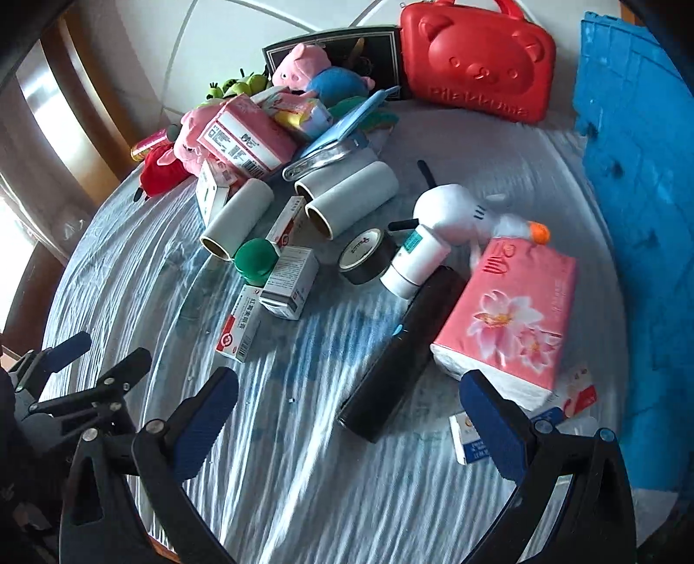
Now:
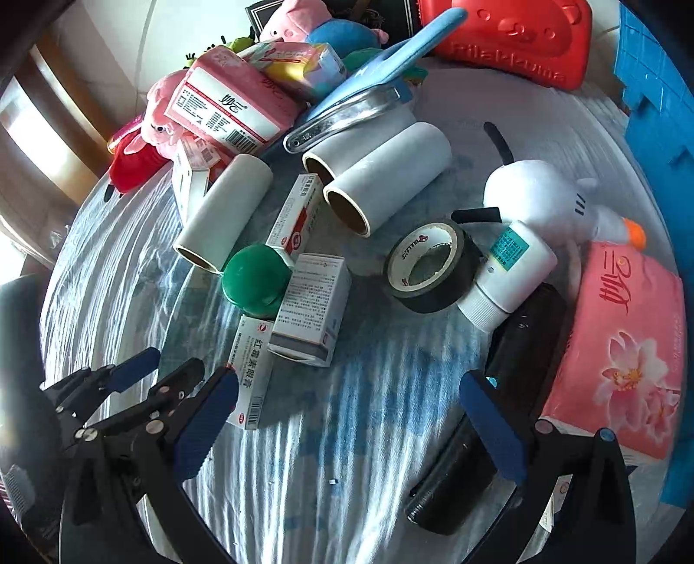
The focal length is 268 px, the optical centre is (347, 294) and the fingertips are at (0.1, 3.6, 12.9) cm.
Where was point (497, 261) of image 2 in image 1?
[405, 250]
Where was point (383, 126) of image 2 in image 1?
[348, 164]
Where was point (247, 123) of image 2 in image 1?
[258, 156]
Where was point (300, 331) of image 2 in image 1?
[279, 289]
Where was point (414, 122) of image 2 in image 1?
[374, 160]
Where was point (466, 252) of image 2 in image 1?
[385, 245]
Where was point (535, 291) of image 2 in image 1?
[436, 271]
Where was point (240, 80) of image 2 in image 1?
[255, 123]
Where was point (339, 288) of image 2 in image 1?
[307, 268]
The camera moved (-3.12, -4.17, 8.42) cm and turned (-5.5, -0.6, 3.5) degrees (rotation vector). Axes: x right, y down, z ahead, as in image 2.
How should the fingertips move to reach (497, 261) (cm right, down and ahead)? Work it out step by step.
Same point in image 1: (405, 250)
Lens distortion: too large to triangulate
Depth ≈ 12.0 cm
Right of the camera ≈ 7.7 cm
Down from the camera ≈ -1.7 cm
From the fingertips = (right, down, depth) - fingertips = (7.7, -1.7, 12.0) - (0.1, 3.6, 12.9) = (7.6, -5.3, -0.9) cm
Between the fingers? no
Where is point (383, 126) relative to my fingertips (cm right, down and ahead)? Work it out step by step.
Same point in image 1: (348, 164)
Lens distortion: too large to triangulate
Depth ≈ 18.0 cm
Right of the camera ≈ 2.9 cm
Down from the camera ≈ -13.3 cm
From the fingertips = (right, down, depth) - fingertips = (2.9, -13.3, 18.0) - (0.1, 3.6, 12.9) = (2.8, -16.9, 5.1) cm
Between the fingers? no
